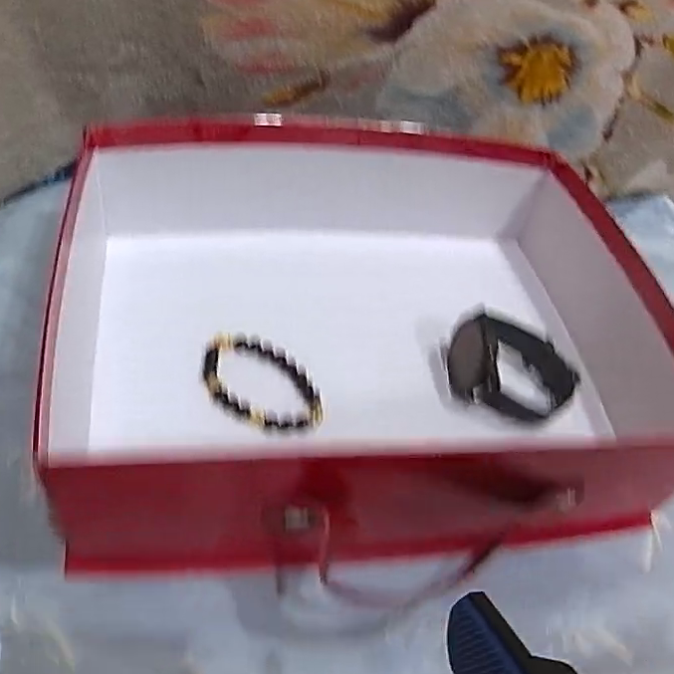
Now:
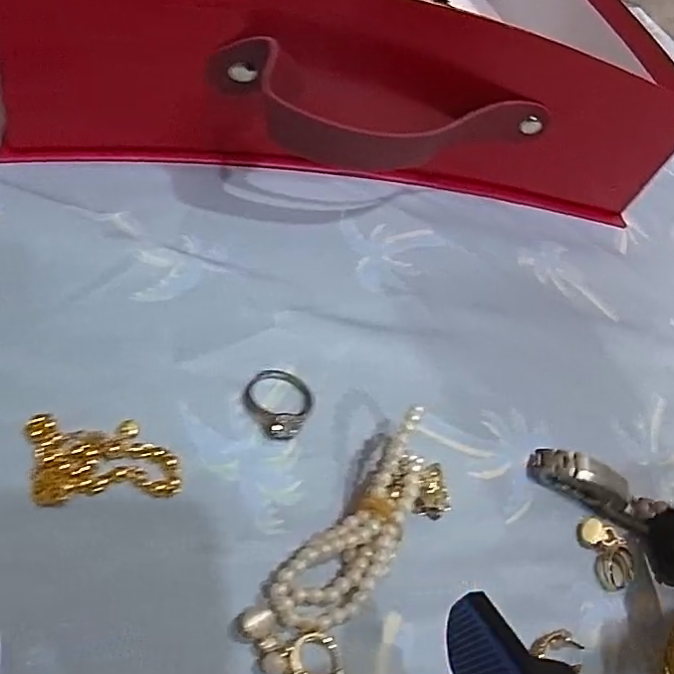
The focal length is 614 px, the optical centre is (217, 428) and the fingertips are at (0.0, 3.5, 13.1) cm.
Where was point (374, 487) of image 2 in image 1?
out of view
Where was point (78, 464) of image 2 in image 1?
out of view
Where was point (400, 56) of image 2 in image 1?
[442, 470]
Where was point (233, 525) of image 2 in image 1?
out of view
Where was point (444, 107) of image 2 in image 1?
[484, 491]
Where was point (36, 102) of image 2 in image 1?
[98, 529]
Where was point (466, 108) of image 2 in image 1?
[505, 495]
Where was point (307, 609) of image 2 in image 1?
out of view
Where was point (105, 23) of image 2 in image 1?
[162, 494]
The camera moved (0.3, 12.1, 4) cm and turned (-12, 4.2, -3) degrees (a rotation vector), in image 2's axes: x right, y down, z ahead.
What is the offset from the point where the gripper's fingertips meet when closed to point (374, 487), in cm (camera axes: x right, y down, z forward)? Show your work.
In image 1: out of view, so can't triangulate
Estimated depth ~ 16.1 cm
Right of the camera = (x - centre x) * depth / focal length = (374 - 217) * 16.1 / 614 = 4.1 cm
Down from the camera = (y - centre y) * depth / focal length = (487 - 428) * 16.1 / 614 = 1.5 cm
From the fingertips = (right, down, depth) - fingertips = (4.1, 1.5, 16.1) - (0.0, 3.5, 13.1) = (4.1, -2.0, 3.0) cm
Would closing now pinch that exact spot? no
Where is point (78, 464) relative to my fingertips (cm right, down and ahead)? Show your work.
In image 1: out of view, so can't triangulate
Estimated depth ~ 16.3 cm
Right of the camera = (x - centre x) * depth / focal length = (78 - 217) * 16.3 / 614 = -3.7 cm
Down from the camera = (y - centre y) * depth / focal length = (464 - 428) * 16.3 / 614 = 1.0 cm
From the fingertips = (right, down, depth) - fingertips = (-3.7, 1.0, 16.3) - (0.0, 3.5, 13.1) = (-3.7, -2.5, 3.2) cm
Would closing now pinch that exact spot? no
